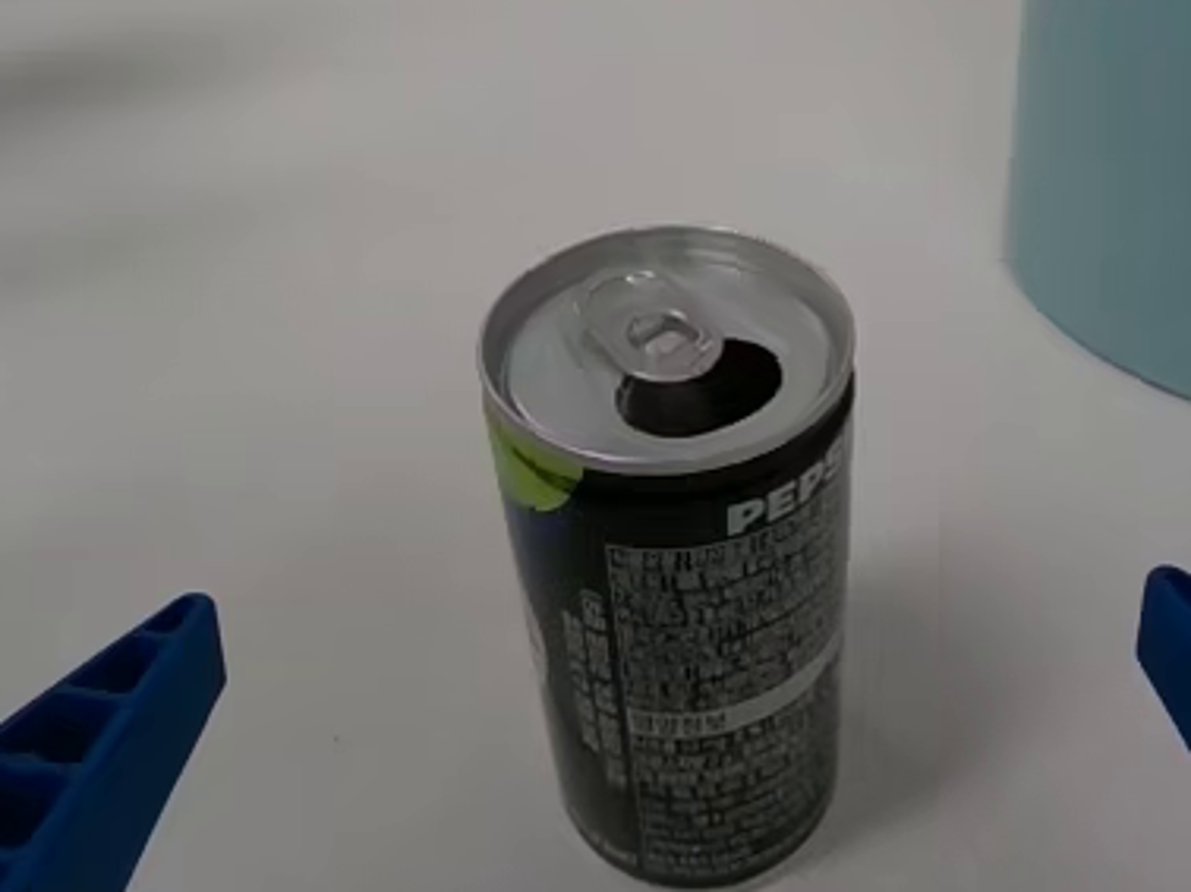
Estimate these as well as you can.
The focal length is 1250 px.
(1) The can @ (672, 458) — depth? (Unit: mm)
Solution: 154 mm
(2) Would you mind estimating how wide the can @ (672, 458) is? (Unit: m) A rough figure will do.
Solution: 0.05 m
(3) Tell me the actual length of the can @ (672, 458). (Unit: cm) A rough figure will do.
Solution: 11 cm
